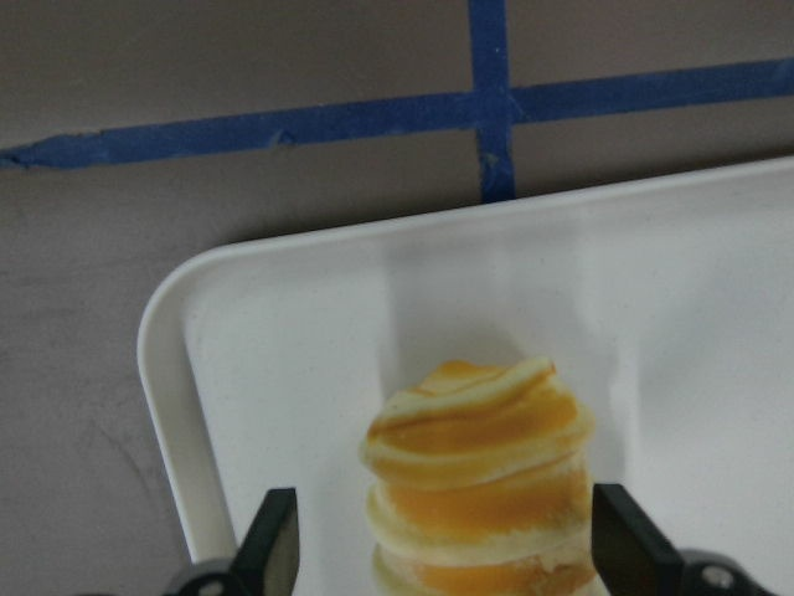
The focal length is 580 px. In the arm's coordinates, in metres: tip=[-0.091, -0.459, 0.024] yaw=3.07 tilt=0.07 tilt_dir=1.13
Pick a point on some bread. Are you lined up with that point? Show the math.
Bread: pixel (478, 484)
Where the gripper would land: (442, 505)
Error right in the picture ~ 0.009 m
Error up in the picture ~ 0.013 m
Picture right, in the arm's axes = (cos(yaw), sin(yaw)) = (cos(3.07), sin(3.07)) = (-0.997, 0.072)
Picture up, in the arm's axes = (-sin(yaw), cos(yaw)) = (-0.072, -0.997)
Move = error right * picture right + error up * picture up = 0.009 * (-0.997, 0.072) + 0.013 * (-0.072, -0.997) = (-0.010, -0.012) m
New position = tip + move = (-0.091, -0.459) + (-0.010, -0.012) = (-0.101, -0.471) m
Distance to move = sqrt((-0.010)**2 + (-0.012)**2) = 0.016 m
Lined up (within 0.02 m)? 0.016 < 0.02, so yes
